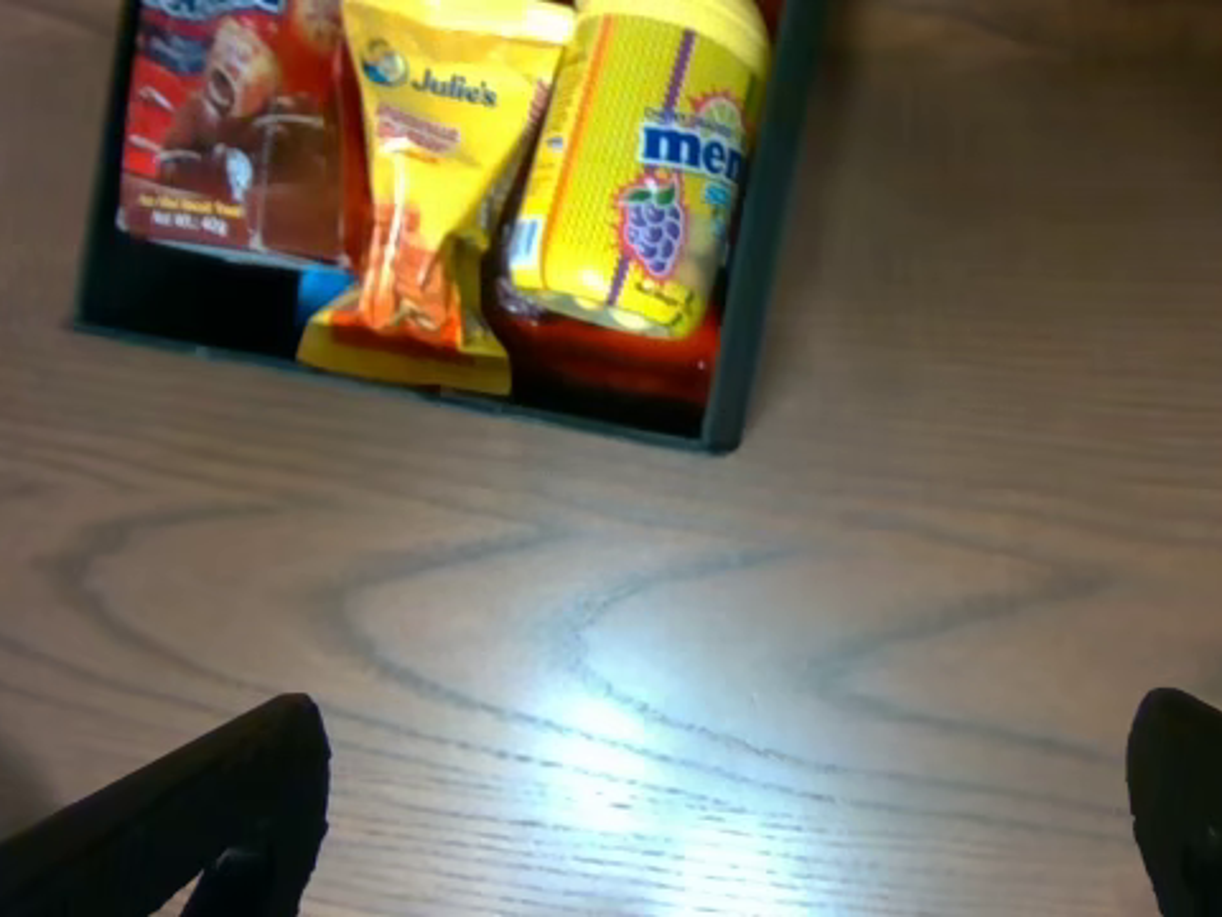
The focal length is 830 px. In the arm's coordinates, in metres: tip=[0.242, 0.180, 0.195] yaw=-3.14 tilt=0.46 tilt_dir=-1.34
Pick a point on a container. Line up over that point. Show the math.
Container: at (169, 296)
Where the gripper would land: (784, 561)
Offset right in the image ≈ -0.197 m
Offset up in the image ≈ 0.087 m
Image right, in the arm's axes = (cos(yaw), sin(yaw)) = (cos(-3.14), sin(-3.14)) = (-1.000, -0.002)
Image up, in the arm's axes = (-sin(yaw), cos(yaw)) = (0.002, -1.000)
Move = offset right * image right + offset up * image up = -0.197 * (-1.000, -0.002) + 0.087 * (0.002, -1.000) = (0.197, -0.087) m
Target = tip + move = (0.242, 0.180) + (0.197, -0.087) = (0.439, 0.093) m
Length of the move = sqrt(0.197^2 + (-0.087)^2) = 0.215 m
Lined up before moving (within 0.02 m)? 0.215 >= 0.02, so no
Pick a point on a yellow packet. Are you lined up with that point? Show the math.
Yellow packet: at (456, 59)
Where the gripper would land: (784, 561)
Offset right in the image ≈ -0.093 m
Offset up in the image ≈ 0.151 m
Image right, in the arm's axes = (cos(yaw), sin(yaw)) = (cos(-3.14), sin(-3.14)) = (-1.000, -0.002)
Image up, in the arm's axes = (-sin(yaw), cos(yaw)) = (0.002, -1.000)
Move = offset right * image right + offset up * image up = -0.093 * (-1.000, -0.002) + 0.151 * (0.002, -1.000) = (0.093, -0.151) m
Target = tip + move = (0.242, 0.180) + (0.093, -0.151) = (0.335, 0.029) m
Length of the move = sqrt(0.093^2 + (-0.151)^2) = 0.177 m
Lined up (within 0.02 m)? 0.177 >= 0.02, so no
